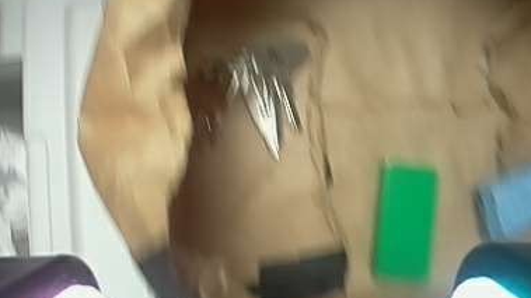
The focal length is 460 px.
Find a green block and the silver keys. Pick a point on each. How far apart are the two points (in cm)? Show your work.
Green block: at (405, 221), depth ≈ 24.5 cm
Silver keys: at (262, 90), depth ≈ 26.2 cm
Offset in the image plane ≈ 10.4 cm
Depth offset = 26.2 - 24.5 = 1.7 cm
Distance = √(offset in the image plane² + depth offset²) = √(10.4² + 1.7²) = 10.5 cm
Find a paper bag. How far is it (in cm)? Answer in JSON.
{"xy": [128, 83], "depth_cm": 15.9}
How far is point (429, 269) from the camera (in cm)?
24.6
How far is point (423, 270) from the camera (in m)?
0.242
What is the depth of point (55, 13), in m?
0.274
